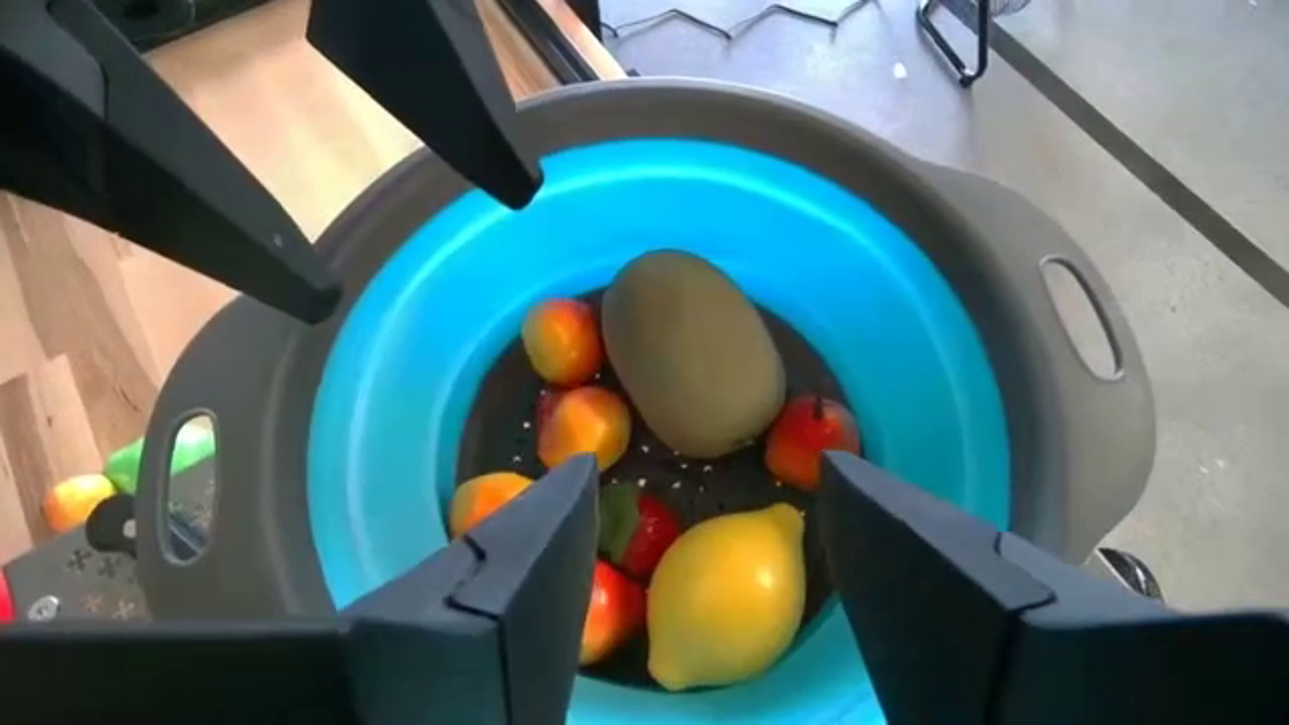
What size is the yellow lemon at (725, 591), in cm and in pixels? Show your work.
Actual span ≈ 4.4 cm
Opposite edges: (723, 516), (729, 683)
Span in pixels = √((729 - 723)² + (683 - 516)²) = 167 px
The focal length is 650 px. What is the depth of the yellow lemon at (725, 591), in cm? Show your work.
Distance = focal length × actual span / span in pixels = 650 × 4.4 / 167 = 17.1 cm
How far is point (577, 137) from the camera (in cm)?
19.8
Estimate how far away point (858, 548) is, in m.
0.089
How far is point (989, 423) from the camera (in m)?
0.170
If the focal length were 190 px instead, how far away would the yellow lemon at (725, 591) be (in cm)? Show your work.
Distance = focal length × actual span / span in pixels = 190 × 4.4 / 167 = 5.0 cm
